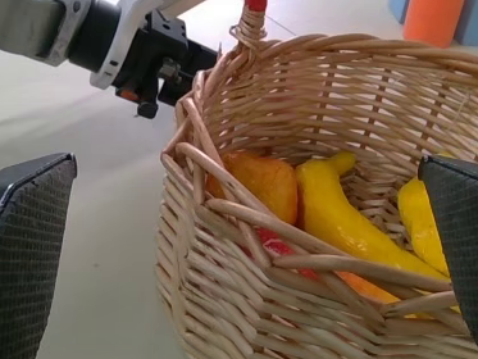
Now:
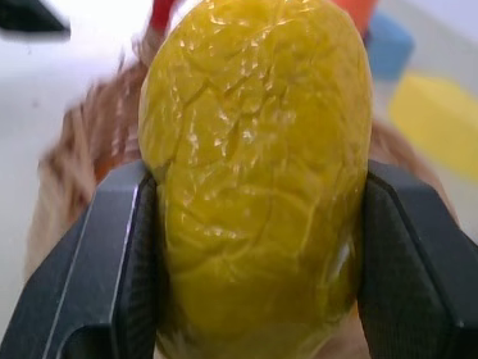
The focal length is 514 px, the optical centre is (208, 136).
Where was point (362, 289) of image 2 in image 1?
on the gripper
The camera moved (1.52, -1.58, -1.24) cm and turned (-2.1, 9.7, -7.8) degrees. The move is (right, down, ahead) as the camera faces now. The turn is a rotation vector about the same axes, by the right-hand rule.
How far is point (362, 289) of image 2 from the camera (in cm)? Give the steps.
Match in image 1: it moves with the camera, so can't triangulate
Depth by eye ≈ 8.2 cm
